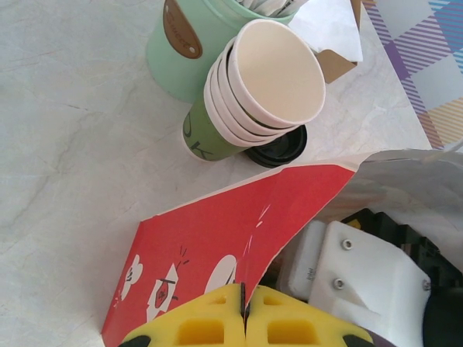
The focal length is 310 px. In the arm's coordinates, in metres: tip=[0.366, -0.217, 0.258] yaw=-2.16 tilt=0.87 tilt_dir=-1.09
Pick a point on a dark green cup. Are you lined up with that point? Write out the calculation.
Dark green cup: at (200, 140)
Spot straight below the gripper: (130, 286)
Offset right in the picture: about 0.054 m
Offset up in the picture: about 0.139 m
Picture right, in the arm's axes = (cos(yaw), sin(yaw)) = (cos(-2.16), sin(-2.16)) = (-0.556, -0.831)
Picture up, in the arm's axes = (-sin(yaw), cos(yaw)) = (0.831, -0.556)
Move = offset right * picture right + offset up * picture up = 0.054 * (-0.556, -0.831) + 0.139 * (0.831, -0.556) = (0.085, -0.122) m
Target = tip + move = (0.366, -0.217) + (0.085, -0.122) = (0.451, -0.339) m
Length of the move = sqrt(0.085^2 + (-0.122)^2) = 0.149 m
Lined up (within 0.02 m)? 0.149 >= 0.02, so no
